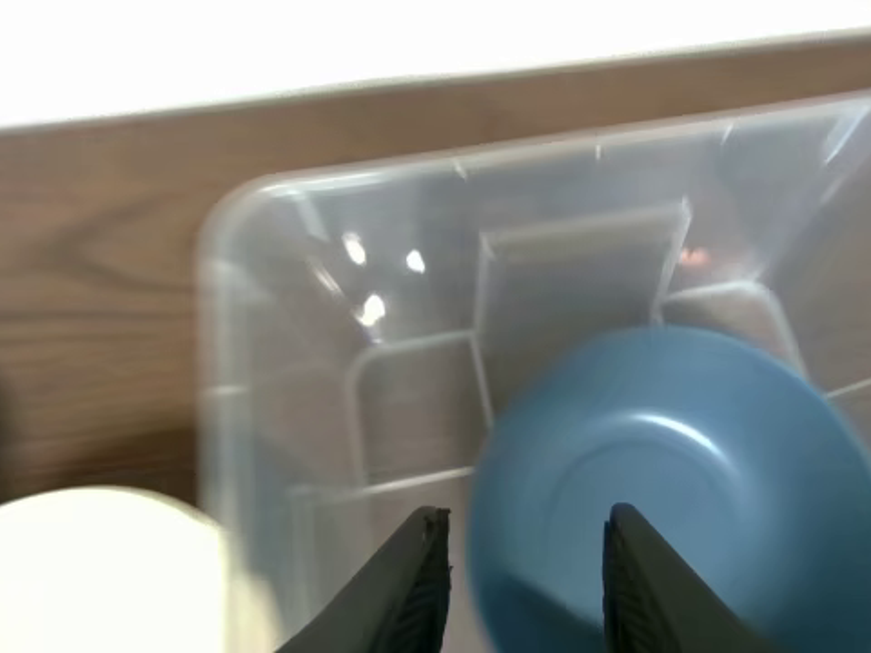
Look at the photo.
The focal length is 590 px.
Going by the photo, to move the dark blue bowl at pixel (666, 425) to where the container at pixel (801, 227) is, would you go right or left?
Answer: Right.
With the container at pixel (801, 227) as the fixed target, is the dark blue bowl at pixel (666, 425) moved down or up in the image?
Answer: Up.
